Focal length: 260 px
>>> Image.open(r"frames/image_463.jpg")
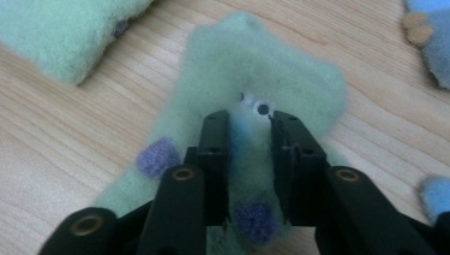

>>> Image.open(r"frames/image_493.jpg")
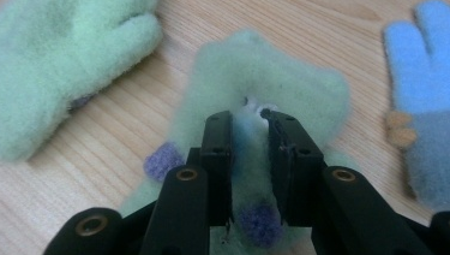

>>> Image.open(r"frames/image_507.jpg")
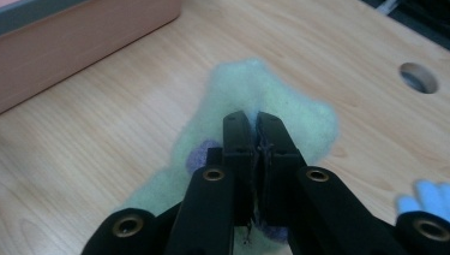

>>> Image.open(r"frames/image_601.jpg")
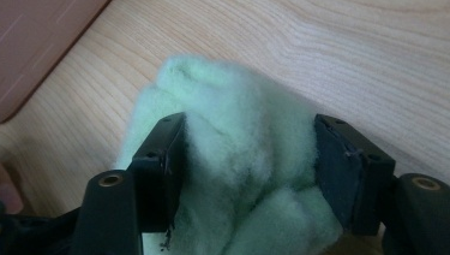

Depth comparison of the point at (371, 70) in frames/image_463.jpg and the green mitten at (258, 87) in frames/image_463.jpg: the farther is the point at (371, 70) in frames/image_463.jpg.
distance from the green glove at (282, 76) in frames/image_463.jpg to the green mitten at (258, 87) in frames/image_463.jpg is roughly 9 mm
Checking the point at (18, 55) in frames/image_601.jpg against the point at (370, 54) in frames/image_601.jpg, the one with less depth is the point at (370, 54) in frames/image_601.jpg.
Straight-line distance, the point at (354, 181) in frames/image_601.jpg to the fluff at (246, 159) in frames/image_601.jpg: 31 mm.
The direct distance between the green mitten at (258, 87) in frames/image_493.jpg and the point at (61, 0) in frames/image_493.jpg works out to 99 mm.
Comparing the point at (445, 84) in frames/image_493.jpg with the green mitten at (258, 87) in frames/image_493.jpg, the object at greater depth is the point at (445, 84) in frames/image_493.jpg.
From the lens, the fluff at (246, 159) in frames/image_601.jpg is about 84 mm away.
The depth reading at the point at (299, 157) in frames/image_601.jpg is 90 mm.
